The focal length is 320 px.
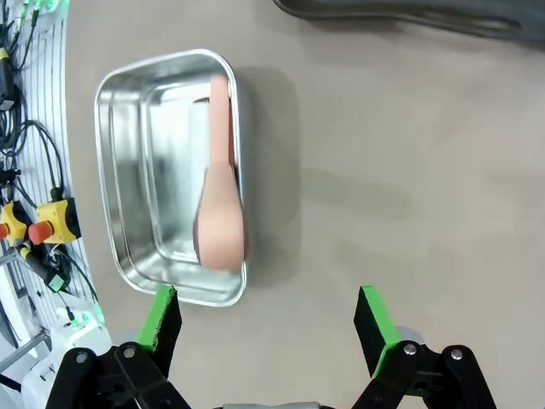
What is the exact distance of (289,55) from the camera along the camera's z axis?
22.6cm

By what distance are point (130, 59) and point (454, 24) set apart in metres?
0.28

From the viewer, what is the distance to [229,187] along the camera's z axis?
0.19m

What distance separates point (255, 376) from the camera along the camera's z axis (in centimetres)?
31.6

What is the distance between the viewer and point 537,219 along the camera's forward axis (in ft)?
0.64

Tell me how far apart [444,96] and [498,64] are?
0.06 metres

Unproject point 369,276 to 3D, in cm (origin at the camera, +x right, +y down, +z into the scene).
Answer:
(8.0, 6.0, 25.1)

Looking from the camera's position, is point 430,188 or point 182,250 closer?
point 430,188

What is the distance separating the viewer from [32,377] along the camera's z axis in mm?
417

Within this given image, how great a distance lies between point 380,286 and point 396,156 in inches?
4.23

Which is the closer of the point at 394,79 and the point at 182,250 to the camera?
the point at 394,79

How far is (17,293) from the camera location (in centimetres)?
69.0

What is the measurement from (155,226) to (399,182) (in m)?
0.22

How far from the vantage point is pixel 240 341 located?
308 mm

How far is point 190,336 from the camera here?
328mm

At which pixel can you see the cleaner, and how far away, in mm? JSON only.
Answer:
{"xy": [223, 198], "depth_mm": 182}

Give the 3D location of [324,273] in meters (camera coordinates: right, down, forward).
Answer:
(0.044, 0.058, 0.262)

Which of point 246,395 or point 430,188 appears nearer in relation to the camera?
point 430,188

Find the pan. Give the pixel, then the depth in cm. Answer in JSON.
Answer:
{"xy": [124, 172], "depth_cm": 26.0}
